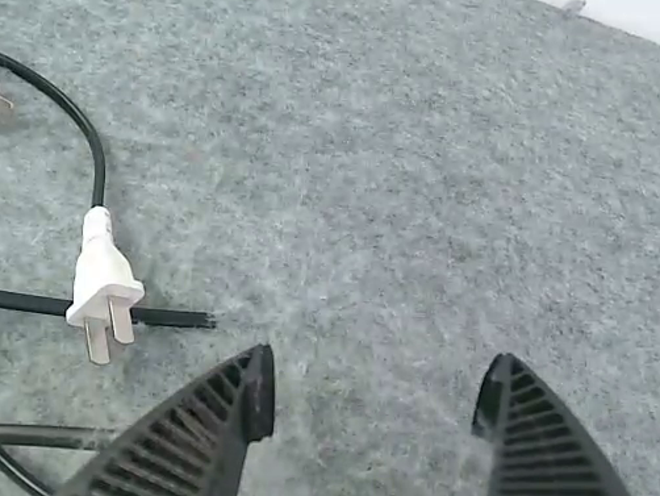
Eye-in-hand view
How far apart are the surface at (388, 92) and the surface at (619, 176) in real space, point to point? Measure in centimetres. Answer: Approximately 13.8 cm
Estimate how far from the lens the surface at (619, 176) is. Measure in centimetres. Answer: Approximately 33.3 cm
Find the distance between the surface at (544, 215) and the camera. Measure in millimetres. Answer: Approximately 295 mm
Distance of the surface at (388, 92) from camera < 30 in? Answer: Yes
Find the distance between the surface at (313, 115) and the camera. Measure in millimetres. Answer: Approximately 283 mm
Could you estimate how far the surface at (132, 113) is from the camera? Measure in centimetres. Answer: Approximately 24.9 cm
